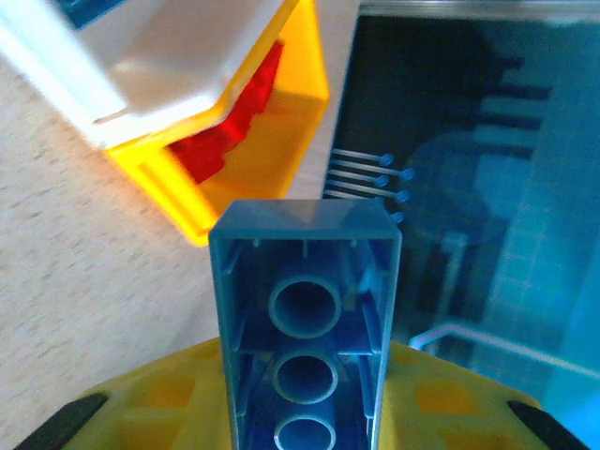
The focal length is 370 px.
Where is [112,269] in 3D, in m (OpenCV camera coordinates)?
(-0.133, 0.032, 0.257)

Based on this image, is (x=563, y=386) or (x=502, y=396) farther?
(x=563, y=386)

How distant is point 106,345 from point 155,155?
154 millimetres

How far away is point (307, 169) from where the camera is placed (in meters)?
0.542

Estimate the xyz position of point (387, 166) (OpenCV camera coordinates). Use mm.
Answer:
(148, -98, 615)

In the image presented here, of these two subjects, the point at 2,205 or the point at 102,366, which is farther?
the point at 102,366

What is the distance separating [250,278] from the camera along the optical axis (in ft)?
0.249

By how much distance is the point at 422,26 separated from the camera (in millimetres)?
576

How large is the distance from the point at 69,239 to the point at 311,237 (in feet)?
0.703

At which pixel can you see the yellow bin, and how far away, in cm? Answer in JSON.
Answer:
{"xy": [281, 112], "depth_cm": 33.9}

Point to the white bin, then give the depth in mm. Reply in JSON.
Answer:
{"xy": [141, 56], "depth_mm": 213}

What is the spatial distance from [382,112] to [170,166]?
47.1 centimetres

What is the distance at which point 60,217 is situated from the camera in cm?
21.3

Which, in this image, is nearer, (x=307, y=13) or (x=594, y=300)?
(x=307, y=13)

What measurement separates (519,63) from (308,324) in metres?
0.615

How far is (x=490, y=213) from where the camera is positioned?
0.559 metres

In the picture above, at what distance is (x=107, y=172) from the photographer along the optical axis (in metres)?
0.235

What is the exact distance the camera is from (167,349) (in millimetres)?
336

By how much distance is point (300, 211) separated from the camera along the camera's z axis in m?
0.077

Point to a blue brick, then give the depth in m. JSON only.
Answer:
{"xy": [305, 319], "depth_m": 0.072}

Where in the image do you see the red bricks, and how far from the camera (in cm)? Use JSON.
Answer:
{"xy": [225, 141], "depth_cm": 29.3}
